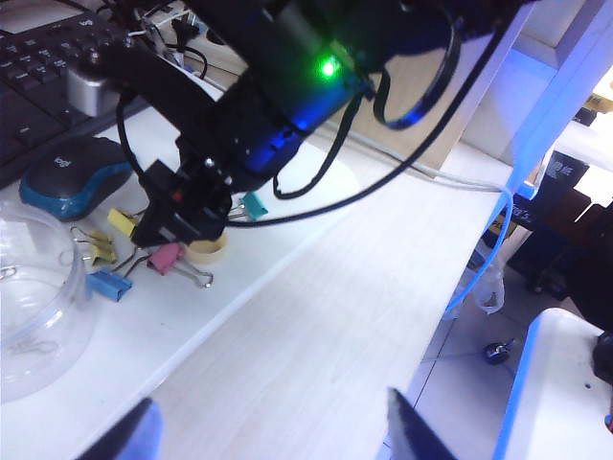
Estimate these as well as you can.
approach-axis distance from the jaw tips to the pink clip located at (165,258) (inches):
8
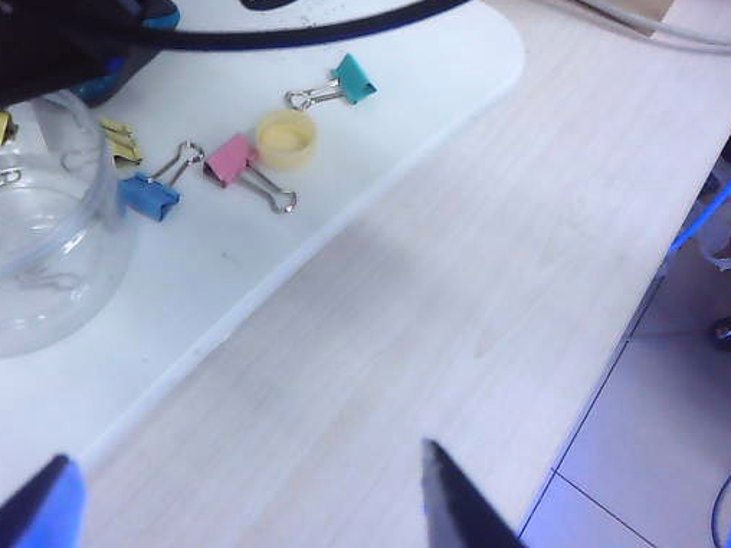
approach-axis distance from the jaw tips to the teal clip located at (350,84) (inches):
11
